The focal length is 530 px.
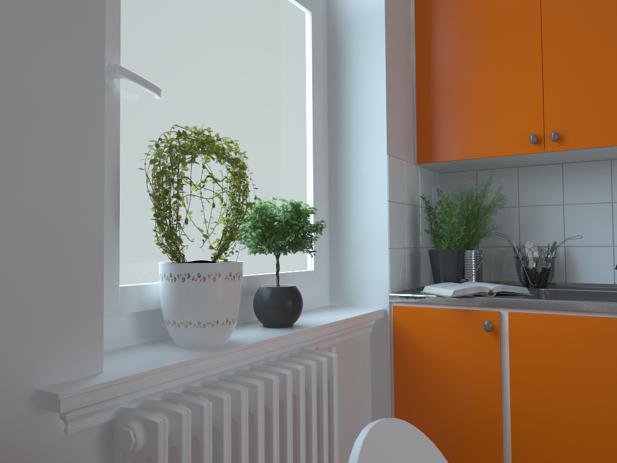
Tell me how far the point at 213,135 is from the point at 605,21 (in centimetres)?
154

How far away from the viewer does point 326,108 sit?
226 centimetres

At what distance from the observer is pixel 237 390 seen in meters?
1.23

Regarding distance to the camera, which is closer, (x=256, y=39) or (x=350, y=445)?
(x=256, y=39)

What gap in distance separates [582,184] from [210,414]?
1.98m

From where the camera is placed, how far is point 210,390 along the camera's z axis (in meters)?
1.20

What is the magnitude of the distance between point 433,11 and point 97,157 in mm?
1830

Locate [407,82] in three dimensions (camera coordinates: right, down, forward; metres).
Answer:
(0.51, -0.63, 2.35)

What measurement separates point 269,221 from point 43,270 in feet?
2.46

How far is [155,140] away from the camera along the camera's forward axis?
1.42 meters

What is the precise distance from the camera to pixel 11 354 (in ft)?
2.98

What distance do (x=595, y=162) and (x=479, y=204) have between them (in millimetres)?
526

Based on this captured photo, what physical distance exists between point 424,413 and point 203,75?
4.74ft

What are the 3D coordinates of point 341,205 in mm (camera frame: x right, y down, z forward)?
(206, -84, 2223)

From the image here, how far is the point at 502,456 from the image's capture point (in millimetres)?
1867

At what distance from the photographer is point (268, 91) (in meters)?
1.88

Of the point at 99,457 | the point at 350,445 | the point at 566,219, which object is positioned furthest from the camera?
the point at 566,219

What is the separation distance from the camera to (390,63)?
218 centimetres

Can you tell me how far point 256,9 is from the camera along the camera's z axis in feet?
6.01

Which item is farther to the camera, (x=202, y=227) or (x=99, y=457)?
(x=202, y=227)

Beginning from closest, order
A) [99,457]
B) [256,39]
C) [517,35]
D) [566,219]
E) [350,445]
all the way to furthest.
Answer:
[99,457] → [256,39] → [350,445] → [517,35] → [566,219]

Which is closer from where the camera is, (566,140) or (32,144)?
(32,144)

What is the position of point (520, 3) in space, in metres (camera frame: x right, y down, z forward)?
(0.93, -0.90, 2.16)
